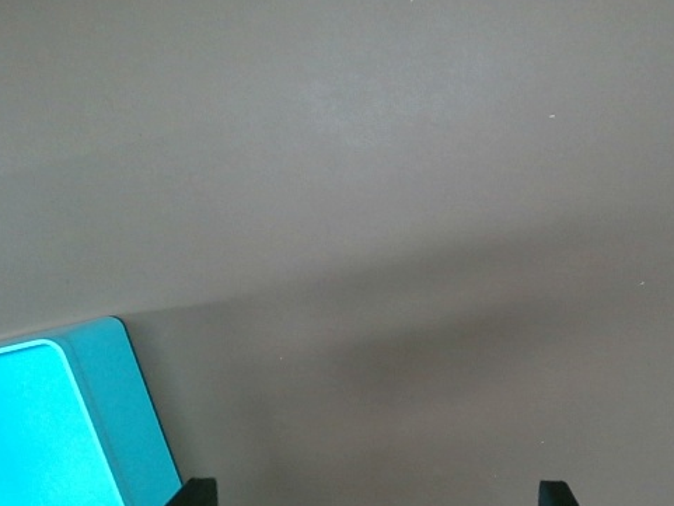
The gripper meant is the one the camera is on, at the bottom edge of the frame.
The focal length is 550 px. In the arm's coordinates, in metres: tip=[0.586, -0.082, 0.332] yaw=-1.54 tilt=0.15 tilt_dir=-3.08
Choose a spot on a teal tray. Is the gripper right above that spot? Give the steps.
Teal tray: pixel (118, 407)
Where the gripper would land: (401, 263)
Error right in the image ≈ -0.241 m
Error up in the image ≈ -0.107 m
Image right, in the arm's axes = (cos(yaw), sin(yaw)) = (cos(-1.54), sin(-1.54)) = (0.031, -1.000)
Image up, in the arm's axes = (-sin(yaw), cos(yaw)) = (1.000, 0.031)
Move = error right * image right + error up * image up = -0.241 * (0.031, -1.000) + (-0.107) * (1.000, 0.031) = (-0.114, 0.238) m
Target = tip + move = (0.586, -0.082) + (-0.114, 0.238) = (0.472, 0.156) m
Length of the move = sqrt((-0.114)^2 + 0.238^2) = 0.264 m
Lined up (within 0.02 m)? 0.264 >= 0.02, so no
